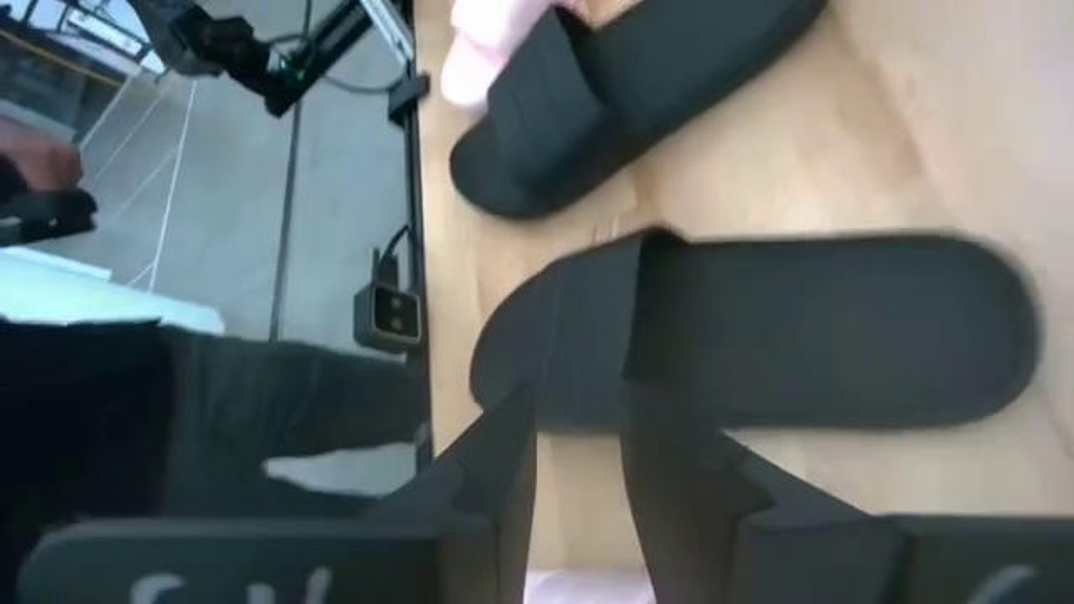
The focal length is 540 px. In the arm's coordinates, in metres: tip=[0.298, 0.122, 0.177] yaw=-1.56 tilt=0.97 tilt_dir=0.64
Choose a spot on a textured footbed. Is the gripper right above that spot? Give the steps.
Textured footbed: pixel (863, 333)
Where the gripper would land: (830, 460)
Error right in the image ≈ 0.027 m
Error up in the image ≈ 0.049 m
Image right, in the arm's axes = (cos(yaw), sin(yaw)) = (cos(-1.56), sin(-1.56)) = (0.011, -1.000)
Image up, in the arm's axes = (-sin(yaw), cos(yaw)) = (1.000, 0.011)
Move = error right × image right + error up × image up = 0.027 × (0.011, -1.000) + 0.049 × (1.000, 0.011) = (0.049, -0.026) m
New position = tip + move = (0.298, 0.122) + (0.049, -0.026) = (0.347, 0.096) m
Length of the move = √(0.049² + (-0.026)²) = 0.055 m
Lined up (within 0.02 m)? 0.055 ≥ 0.02, so no
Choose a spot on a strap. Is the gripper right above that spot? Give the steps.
Strap: pixel (546, 106)
Where the gripper would land: (830, 460)
Error right in the image ≈ -0.106 m
Error up in the image ≈ 0.212 m
Image right, in the arm's axes = (cos(yaw), sin(yaw)) = (cos(-1.56), sin(-1.56)) = (0.011, -1.000)
Image up, in the arm's axes = (-sin(yaw), cos(yaw)) = (1.000, 0.011)
Move = error right × image right + error up × image up = -0.106 × (0.011, -1.000) + 0.212 × (1.000, 0.011) = (0.211, 0.108) m
New position = tip + move = (0.298, 0.122) + (0.211, 0.108) = (0.509, 0.230) m
Length of the move = √(0.211² + 0.108²) = 0.237 m
Lined up (within 0.02 m)? 0.237 ≥ 0.02, so no
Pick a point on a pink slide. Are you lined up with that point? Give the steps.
Pink slide: pixel (482, 56)
Where the gripper would land: (830, 460)
Error right in the image ≈ -0.194 m
Error up in the image ≈ 0.334 m
Image right, in the arm's axes = (cos(yaw), sin(yaw)) = (cos(-1.56), sin(-1.56)) = (0.011, -1.000)
Image up, in the arm's axes = (-sin(yaw), cos(yaw)) = (1.000, 0.011)
Move = error right × image right + error up × image up = -0.194 × (0.011, -1.000) + 0.334 × (1.000, 0.011) = (0.332, 0.198) m
New position = tip + move = (0.298, 0.122) + (0.332, 0.198) = (0.630, 0.320) m
Length of the move = √(0.332² + 0.198²) = 0.387 m
Lined up (within 0.02 m)? 0.387 ≥ 0.02, so no
